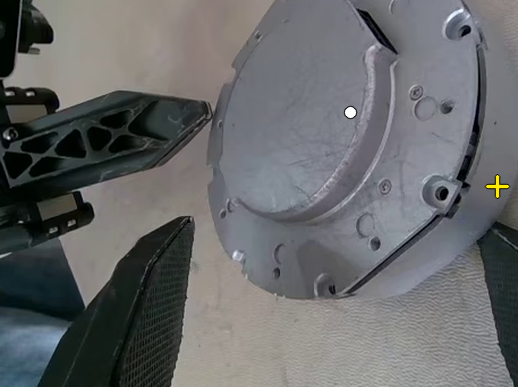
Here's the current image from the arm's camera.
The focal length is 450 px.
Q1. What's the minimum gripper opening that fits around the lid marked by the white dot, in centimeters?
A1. approximately 8.4 centimeters

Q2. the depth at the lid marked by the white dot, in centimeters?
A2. approximately 9.5 centimeters

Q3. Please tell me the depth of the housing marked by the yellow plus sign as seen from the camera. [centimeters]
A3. approximately 9.0 centimeters

